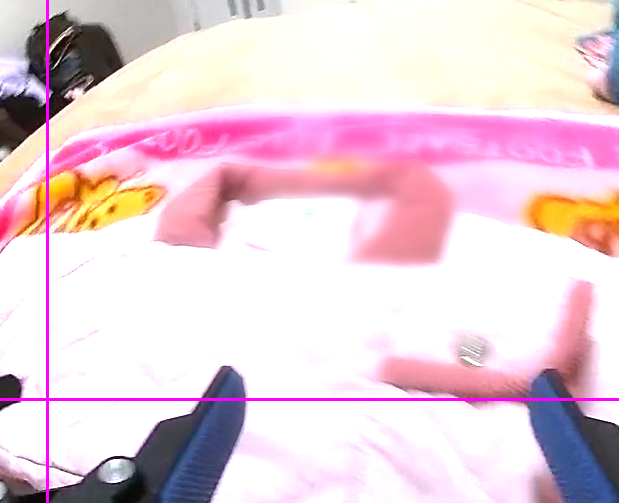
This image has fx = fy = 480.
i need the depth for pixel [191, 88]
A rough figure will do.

That's 35 inches.

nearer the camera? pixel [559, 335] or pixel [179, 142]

Closer: pixel [559, 335]

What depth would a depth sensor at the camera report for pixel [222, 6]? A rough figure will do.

That's 117 inches.

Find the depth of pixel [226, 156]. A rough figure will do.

The depth is 22 inches.

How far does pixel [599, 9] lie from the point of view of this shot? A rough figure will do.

41 inches.

